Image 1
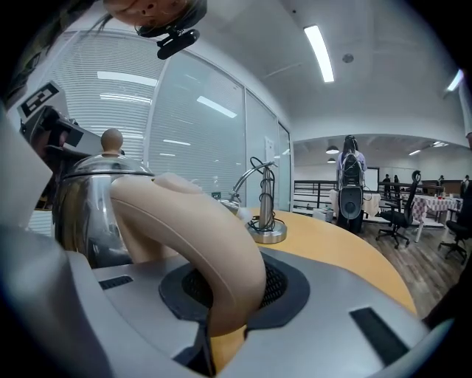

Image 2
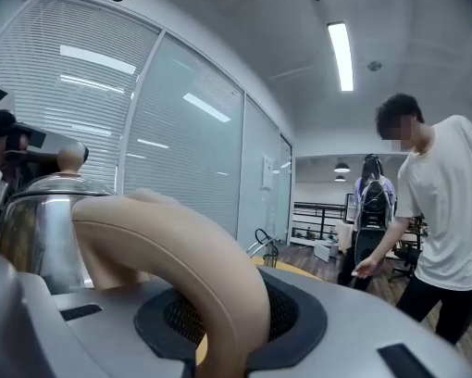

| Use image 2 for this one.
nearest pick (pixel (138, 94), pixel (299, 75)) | pixel (138, 94) |
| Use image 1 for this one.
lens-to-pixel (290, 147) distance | 2.85m |
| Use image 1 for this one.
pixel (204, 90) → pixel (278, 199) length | 2.25m |
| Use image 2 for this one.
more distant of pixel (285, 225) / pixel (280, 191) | pixel (285, 225) |
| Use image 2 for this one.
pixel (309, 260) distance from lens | 2.19m |
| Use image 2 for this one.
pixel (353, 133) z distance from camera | 2.46m |
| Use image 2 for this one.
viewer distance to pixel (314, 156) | 3.02m |
